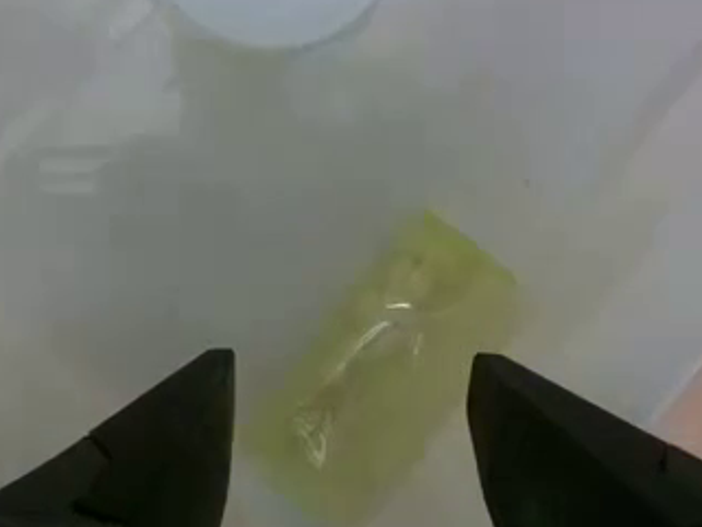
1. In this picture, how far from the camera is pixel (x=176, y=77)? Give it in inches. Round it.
5 in
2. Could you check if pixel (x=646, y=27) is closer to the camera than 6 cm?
Nope
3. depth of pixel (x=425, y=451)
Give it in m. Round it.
0.16 m
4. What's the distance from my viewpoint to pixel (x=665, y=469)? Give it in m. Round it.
0.07 m
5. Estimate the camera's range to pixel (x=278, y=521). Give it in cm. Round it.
16 cm
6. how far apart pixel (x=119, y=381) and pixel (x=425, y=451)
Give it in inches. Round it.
3 in
